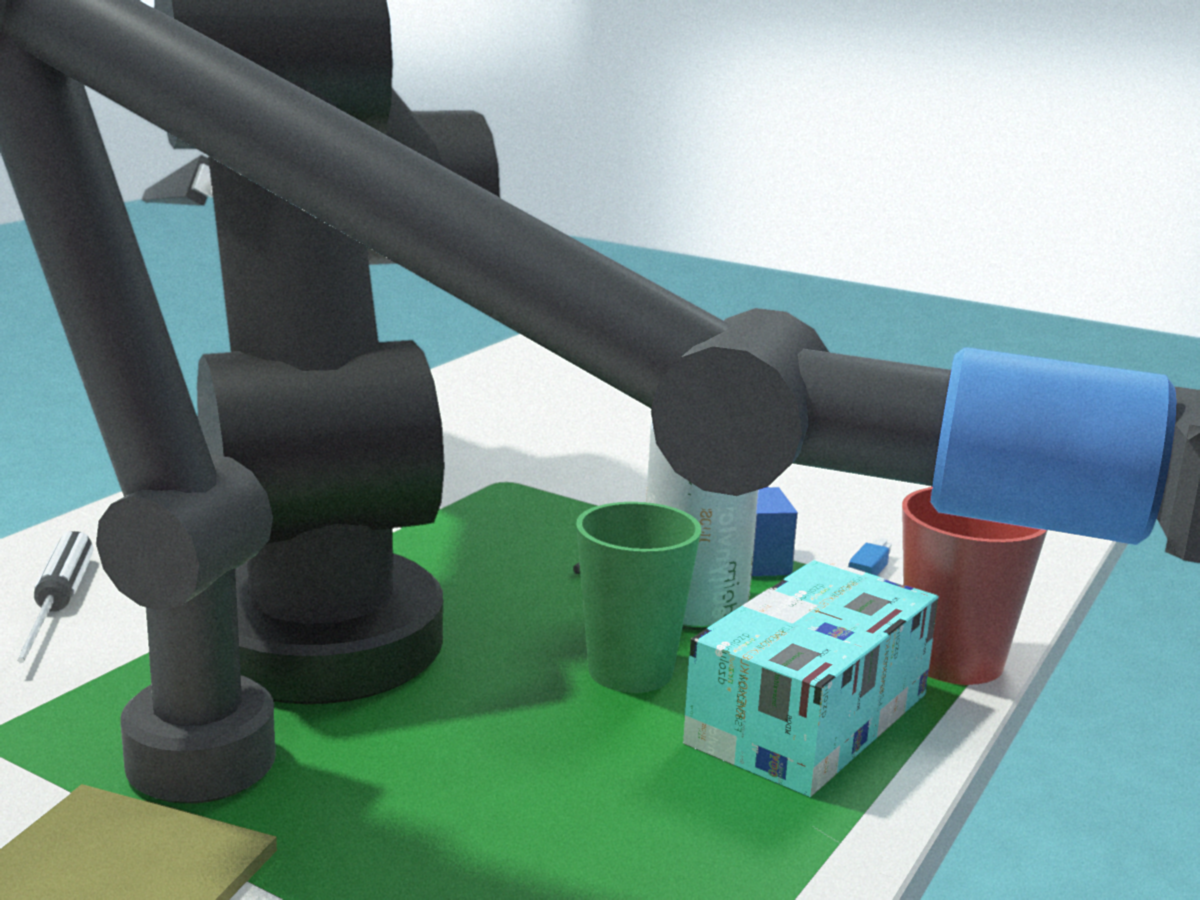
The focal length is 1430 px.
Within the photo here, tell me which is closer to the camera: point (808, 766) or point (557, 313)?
point (557, 313)

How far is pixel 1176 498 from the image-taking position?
0.43 m

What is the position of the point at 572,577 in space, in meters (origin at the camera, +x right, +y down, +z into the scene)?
(-0.018, 0.081, 0.912)

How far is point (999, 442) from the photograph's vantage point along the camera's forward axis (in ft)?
1.53

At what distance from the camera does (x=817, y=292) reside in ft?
17.10

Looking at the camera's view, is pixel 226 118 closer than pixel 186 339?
Yes

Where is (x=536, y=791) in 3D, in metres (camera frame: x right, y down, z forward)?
(-0.030, 0.164, 0.687)

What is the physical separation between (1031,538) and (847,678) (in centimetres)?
14.7

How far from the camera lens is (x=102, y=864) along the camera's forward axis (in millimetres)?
610

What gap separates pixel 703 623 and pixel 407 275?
14.679 ft

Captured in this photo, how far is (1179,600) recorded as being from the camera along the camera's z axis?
2.88 m

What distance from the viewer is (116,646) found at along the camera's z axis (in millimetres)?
804

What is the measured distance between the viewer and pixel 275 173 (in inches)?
21.47

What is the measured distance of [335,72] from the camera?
75.6cm

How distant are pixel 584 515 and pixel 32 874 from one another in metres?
0.32

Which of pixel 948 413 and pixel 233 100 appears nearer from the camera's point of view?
pixel 948 413

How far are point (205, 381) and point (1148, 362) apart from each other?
4.25 metres

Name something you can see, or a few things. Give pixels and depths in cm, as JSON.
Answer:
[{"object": "screwdriver", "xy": [59, 580], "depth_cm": 83.3}, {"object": "plug", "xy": [871, 557], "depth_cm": 92.8}]
